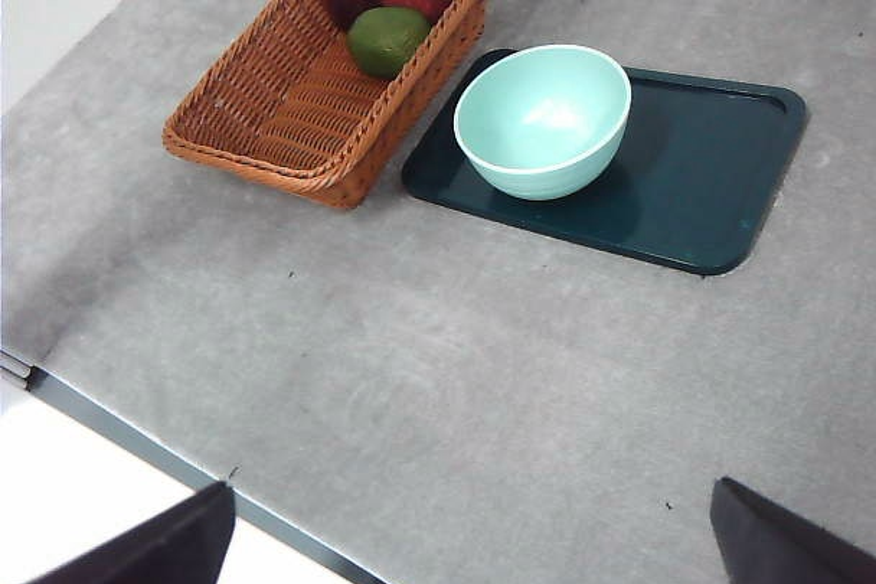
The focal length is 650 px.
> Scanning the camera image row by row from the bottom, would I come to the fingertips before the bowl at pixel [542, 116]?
Yes.
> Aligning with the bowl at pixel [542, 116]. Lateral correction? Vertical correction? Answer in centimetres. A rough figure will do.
5 cm to the right and 5 cm up, roughly.
